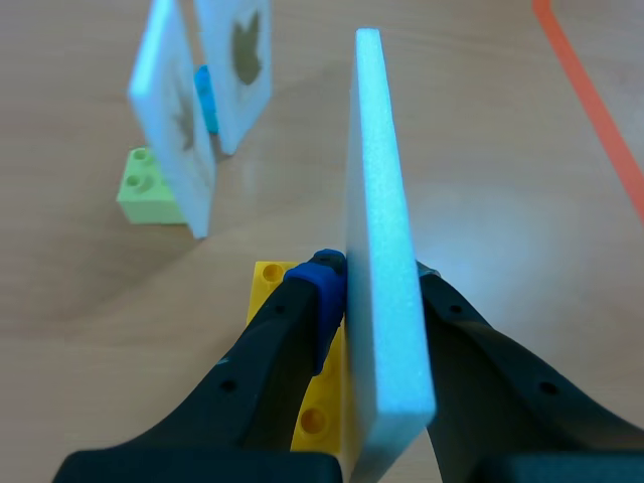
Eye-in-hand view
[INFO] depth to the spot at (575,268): 208 millimeters
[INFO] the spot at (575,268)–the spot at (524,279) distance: 32 millimeters
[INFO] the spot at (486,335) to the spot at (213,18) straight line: 155 millimeters
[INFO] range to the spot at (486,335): 78 millimeters
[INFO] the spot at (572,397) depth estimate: 63 millimeters
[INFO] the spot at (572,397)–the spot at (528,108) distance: 262 millimeters
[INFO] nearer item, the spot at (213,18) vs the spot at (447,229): The spot at (213,18)
